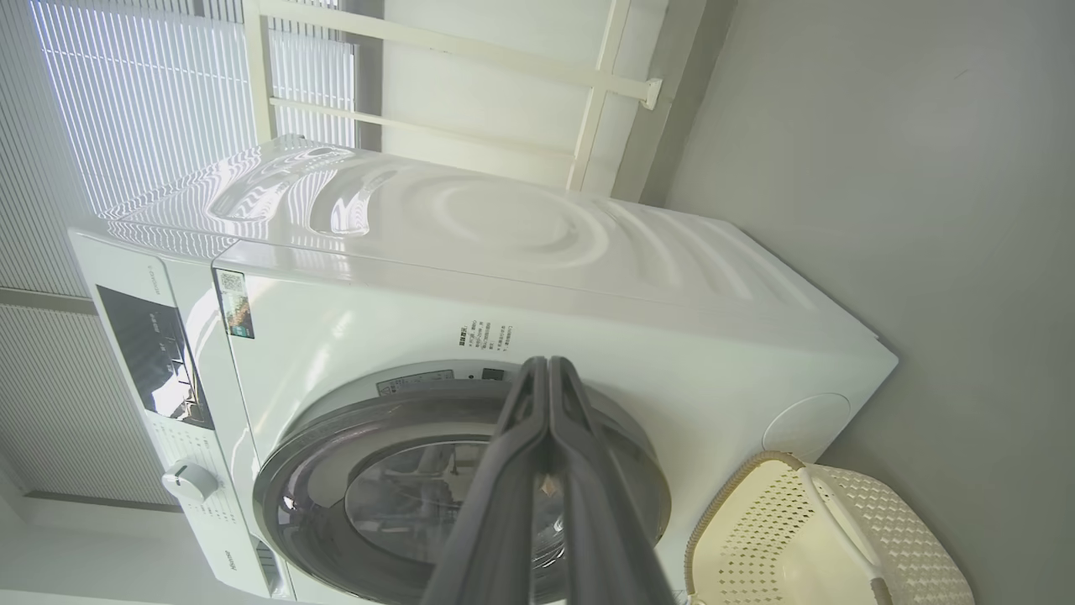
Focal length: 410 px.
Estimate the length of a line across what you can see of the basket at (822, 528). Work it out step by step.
Actual size ≈ 25.1 cm
Edges: (695, 528), (926, 528)
Size in pixels = 926 − 695 = 231 px
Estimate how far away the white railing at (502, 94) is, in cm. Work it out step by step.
Actual size ≈ 96.0 cm
Edges: (253, 94), (657, 94)
Size in pixels = 657 − 253 = 404 px
Depth = focal length × actual size ÷ size in pixels = 410 × 96.0 ÷ 404 = 97.4 cm
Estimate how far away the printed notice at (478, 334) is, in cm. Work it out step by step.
Actual size ≈ 4.6 cm
Edges: (459, 332), (511, 339)
Size in pixels = √((511 − 459)² + (339 − 332)²) = 52 px
Depth = focal length × actual size ÷ size in pixels = 410 × 4.6 ÷ 52 = 36.3 cm
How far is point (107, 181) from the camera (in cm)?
107.9
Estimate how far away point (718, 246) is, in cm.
60.0
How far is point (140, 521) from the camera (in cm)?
178.7
